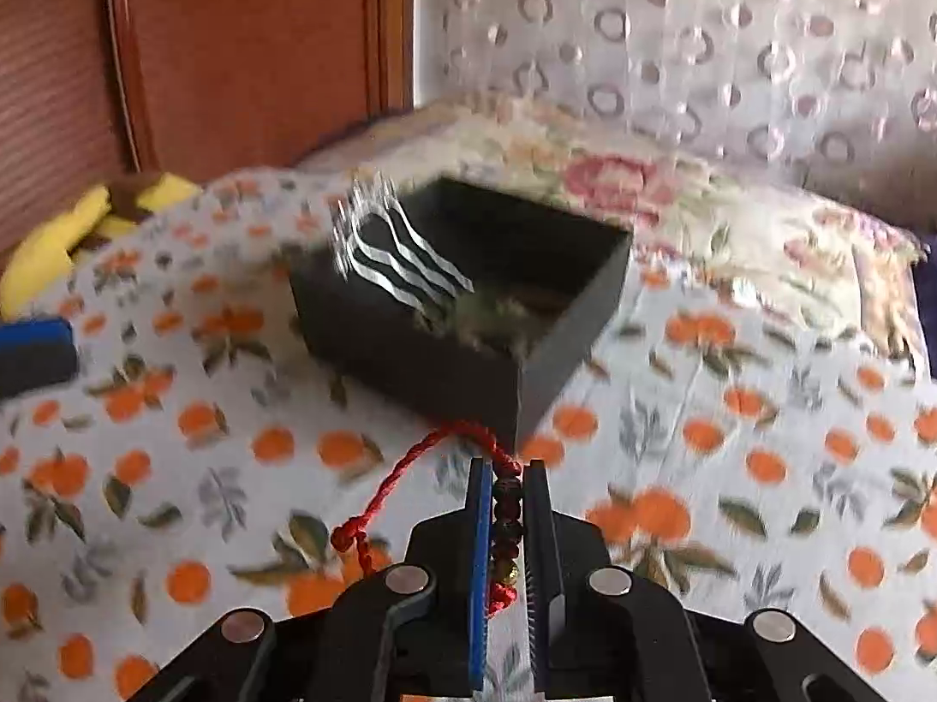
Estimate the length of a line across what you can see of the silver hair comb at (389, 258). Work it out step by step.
Real span: about 7.6 cm
Endpoints: (343, 200), (433, 313)
Apparent span = sqrt((433 - 343)^2 + (313 - 200)^2) = 144 px
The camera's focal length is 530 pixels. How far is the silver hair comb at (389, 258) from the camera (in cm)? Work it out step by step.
Depth = focal length * real span / apparent span = 530 * 7.6 / 144 = 28.0 cm
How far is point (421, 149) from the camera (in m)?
1.09
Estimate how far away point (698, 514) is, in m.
0.21
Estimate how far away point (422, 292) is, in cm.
28.0
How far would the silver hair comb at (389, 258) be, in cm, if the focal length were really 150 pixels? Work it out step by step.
Depth = focal length * real span / apparent span = 150 * 7.6 / 144 = 7.9 cm
